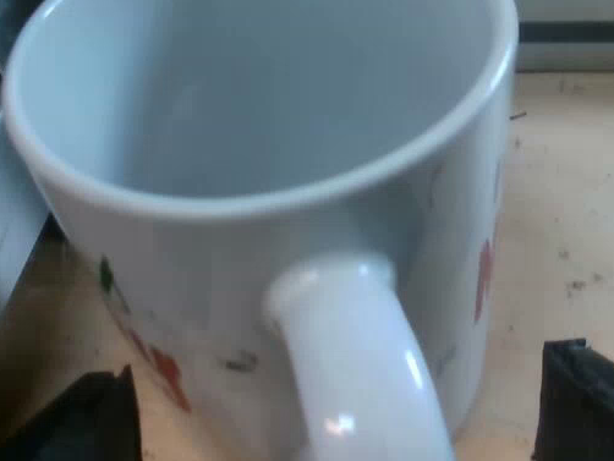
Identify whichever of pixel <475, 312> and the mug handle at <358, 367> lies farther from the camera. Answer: pixel <475, 312>
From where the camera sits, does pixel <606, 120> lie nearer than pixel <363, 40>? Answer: no
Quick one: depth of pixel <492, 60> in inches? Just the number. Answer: 4.4
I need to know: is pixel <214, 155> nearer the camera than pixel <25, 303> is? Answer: yes
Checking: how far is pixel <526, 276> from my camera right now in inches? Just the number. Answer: 7.9
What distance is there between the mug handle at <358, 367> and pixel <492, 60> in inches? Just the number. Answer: 2.0
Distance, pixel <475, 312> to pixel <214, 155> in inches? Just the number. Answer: 2.8
